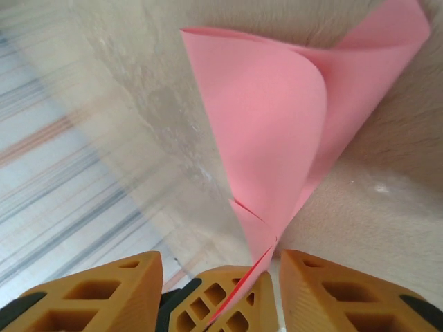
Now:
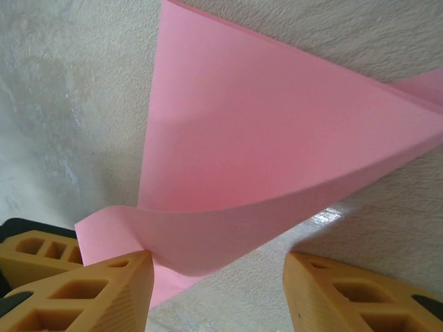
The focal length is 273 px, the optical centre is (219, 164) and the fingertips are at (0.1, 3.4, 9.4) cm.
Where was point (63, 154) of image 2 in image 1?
[195, 158]
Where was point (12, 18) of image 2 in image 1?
[132, 70]
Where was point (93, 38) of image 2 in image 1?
[179, 56]
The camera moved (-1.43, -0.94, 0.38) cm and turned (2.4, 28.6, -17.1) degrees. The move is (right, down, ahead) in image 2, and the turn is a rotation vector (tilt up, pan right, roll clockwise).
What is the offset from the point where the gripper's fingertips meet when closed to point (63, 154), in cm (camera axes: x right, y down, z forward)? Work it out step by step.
Same point in image 1: (195, 158)
Lens distortion: small
With the camera's turn undone = (195, 158) rotated by (-2.4, -28.6, 17.1) degrees = (42, 138)
Disparity in x = 42 − 63 = -21 px
Pixels from centre = 42 − 219 = -177 px
Depth = (focal length × move right − pixels from centre × move ahead) / disparity = (273 × (-1.43) − (-177) × 0.38) / (-21) = (-390.39 − (-67.26)) / (-21) = -323.13 / (-21) = 15.4 cm
Right of the camera = (x − centre x) × depth / focal length = (63 − 219) × 15.4 / 273 = -8.8 cm
Down from the camera = (y − centre y) × depth / focal length = (154 − 164) × 15.4 / 273 = -0.6 cm
From the fingertips = (right, down, depth) − fingertips = (-8.8, -0.6, 15.4) − (0.1, 3.4, 9.4) = (-8.9, -4.0, 6.0) cm
Between the fingers? no
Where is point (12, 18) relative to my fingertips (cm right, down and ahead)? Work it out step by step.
Same point in image 1: (132, 70)
Lens distortion: small
With the camera's turn undone = (132, 70) rotated by (-2.4, -28.6, 17.1) degrees = (-12, 2)
Disparity in x = -12 − 12 = -24 px
Pixels from centre = -12 − 219 = -231 px
Depth = (focal length × move right − pixels from centre × move ahead) / disparity = (273 × (-1.43) − (-231) × 0.38) / (-24) = (-390.39 − (-87.78)) / (-24) = -302.61 / (-24) = 12.6 cm
Right of the camera ≈ -9.7 cm
Down from the camera ≈ -6.8 cm
From the fingertips = (right, down, depth) − fingertips = (-9.7, -6.8, 12.6) − (0.1, 3.4, 9.4) = (-9.8, -10.2, 3.2) cm
Between the fingers? no
